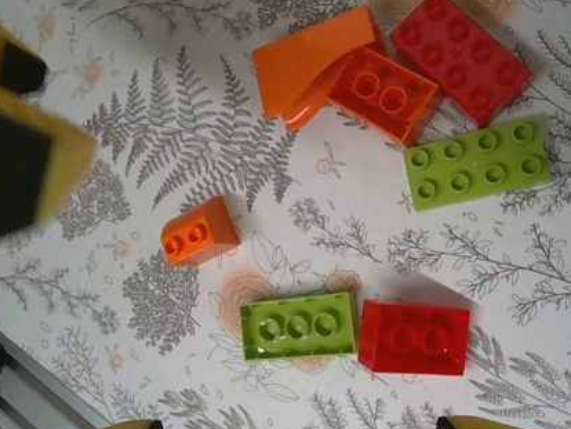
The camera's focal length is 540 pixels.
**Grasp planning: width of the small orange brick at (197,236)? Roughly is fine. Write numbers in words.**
One inch

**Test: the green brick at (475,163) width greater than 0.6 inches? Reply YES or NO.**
YES

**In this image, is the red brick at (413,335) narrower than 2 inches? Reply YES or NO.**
YES

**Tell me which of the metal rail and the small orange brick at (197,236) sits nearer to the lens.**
The small orange brick

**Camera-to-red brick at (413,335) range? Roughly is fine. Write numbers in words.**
Ten inches

